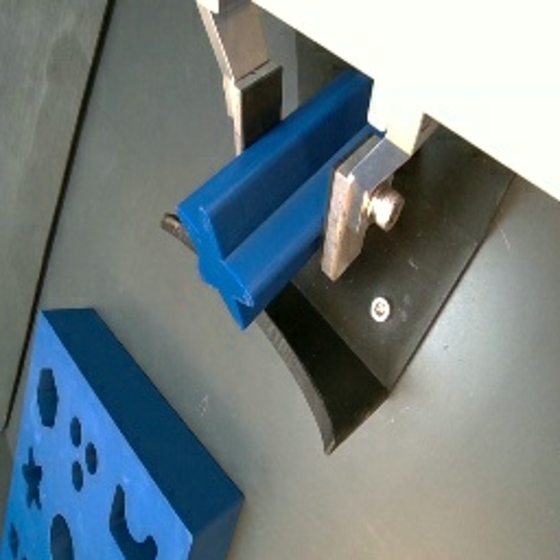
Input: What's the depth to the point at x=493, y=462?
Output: approximately 159mm
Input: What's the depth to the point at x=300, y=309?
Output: approximately 191mm
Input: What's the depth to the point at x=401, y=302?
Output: approximately 177mm
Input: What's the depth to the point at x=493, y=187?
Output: approximately 138mm
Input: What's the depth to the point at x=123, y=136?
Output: approximately 330mm
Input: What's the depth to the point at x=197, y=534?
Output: approximately 206mm
